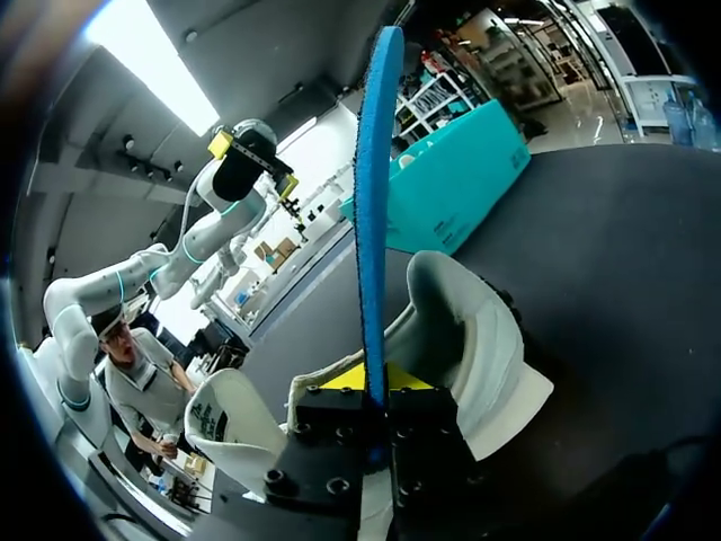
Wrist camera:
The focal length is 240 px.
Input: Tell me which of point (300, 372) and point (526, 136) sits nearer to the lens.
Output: point (300, 372)
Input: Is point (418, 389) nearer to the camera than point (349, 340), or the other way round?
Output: point (418, 389)
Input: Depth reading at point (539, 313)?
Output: 16.5cm
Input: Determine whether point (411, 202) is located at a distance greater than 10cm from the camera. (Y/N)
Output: Y
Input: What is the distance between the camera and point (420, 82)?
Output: 251.0cm
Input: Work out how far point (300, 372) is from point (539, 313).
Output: 38.6cm
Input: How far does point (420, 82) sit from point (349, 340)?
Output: 366.2cm
